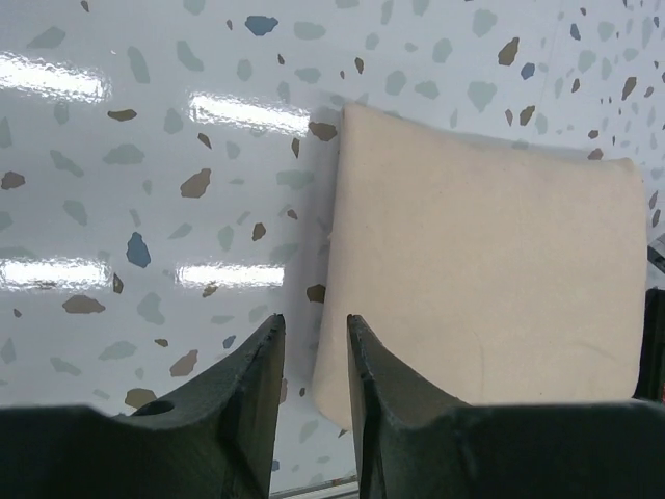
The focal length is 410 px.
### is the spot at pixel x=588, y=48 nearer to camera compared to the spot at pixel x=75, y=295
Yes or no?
no

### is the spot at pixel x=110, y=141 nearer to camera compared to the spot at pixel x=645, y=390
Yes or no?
yes

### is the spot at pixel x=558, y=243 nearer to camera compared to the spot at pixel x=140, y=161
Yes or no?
no

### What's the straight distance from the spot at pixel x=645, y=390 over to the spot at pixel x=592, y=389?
About 5.2 centimeters.

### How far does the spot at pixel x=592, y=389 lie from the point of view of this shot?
Approximately 34.2 centimeters.

